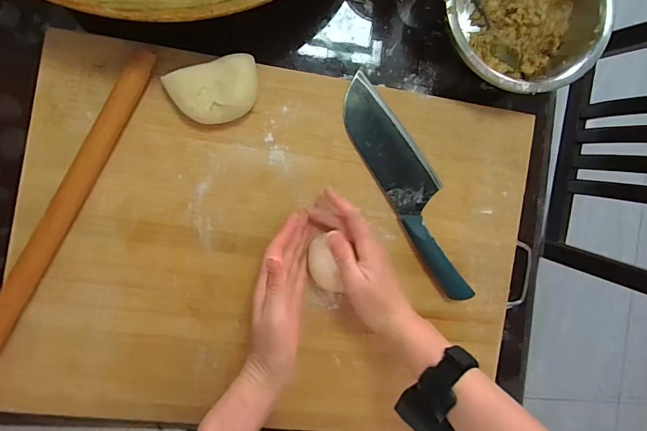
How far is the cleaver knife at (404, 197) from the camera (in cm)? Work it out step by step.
Edges: (350, 83), (473, 296)
Actual size parallel to the image plane ≈ 29.2 cm
Size in pixels = √((473 - 350)² + (296 - 83)²) = 246 px
Focal length ≈ 410 px
Depth = focal length · actual size / size in pixels = 410 · 29.2 / 246 = 48.7 cm
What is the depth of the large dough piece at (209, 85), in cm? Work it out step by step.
Edges: (167, 95), (257, 70)
Actual size parallel to the image plane ≈ 10.0 cm
Size in pixels = √((257 - 167)² + (95 - 70)²) = 93 px
Depth = focal length · actual size / size in pixels = 410 · 10.0 / 93 = 44.1 cm
